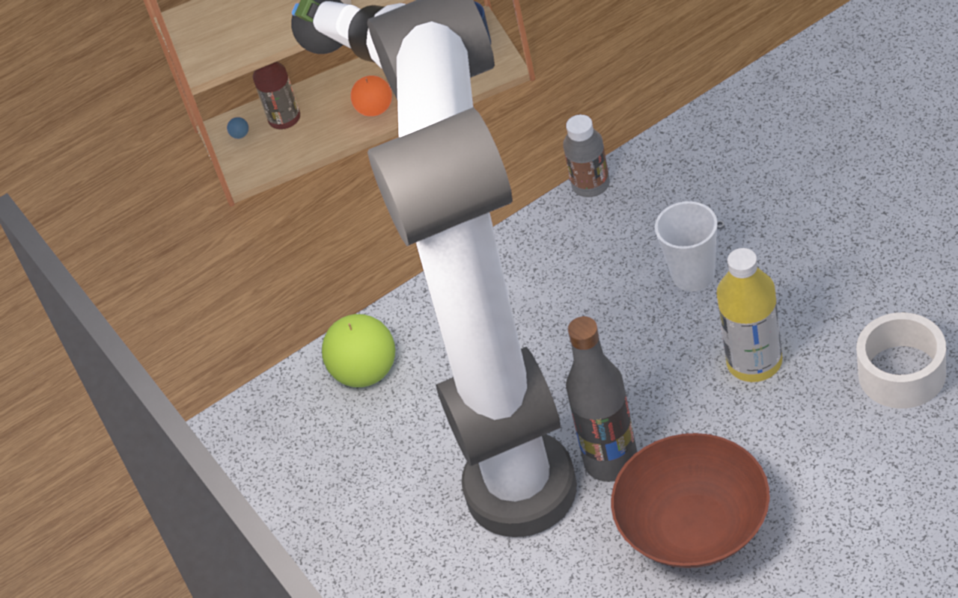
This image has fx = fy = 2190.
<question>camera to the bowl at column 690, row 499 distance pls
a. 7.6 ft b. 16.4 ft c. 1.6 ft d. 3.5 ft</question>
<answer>a</answer>
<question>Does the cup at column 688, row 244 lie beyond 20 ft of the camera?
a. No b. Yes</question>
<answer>a</answer>
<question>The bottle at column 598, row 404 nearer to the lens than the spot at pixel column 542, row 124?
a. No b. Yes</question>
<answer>b</answer>
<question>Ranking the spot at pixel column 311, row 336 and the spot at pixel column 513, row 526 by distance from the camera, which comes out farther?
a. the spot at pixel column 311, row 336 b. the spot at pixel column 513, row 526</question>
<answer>a</answer>
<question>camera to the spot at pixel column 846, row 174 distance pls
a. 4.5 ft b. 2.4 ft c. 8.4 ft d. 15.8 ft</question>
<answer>c</answer>
